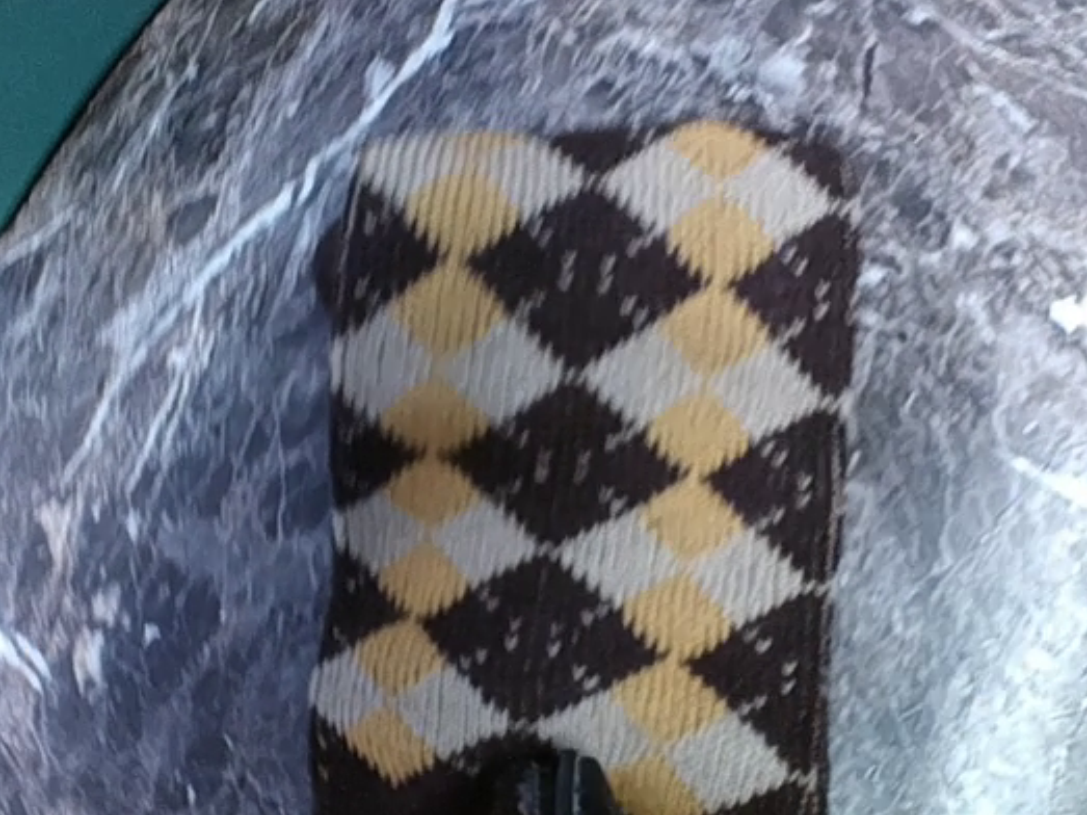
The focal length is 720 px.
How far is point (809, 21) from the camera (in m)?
0.137
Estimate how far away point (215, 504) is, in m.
0.137
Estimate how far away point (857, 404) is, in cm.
11.3
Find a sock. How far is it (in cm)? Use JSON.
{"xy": [591, 354], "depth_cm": 10.1}
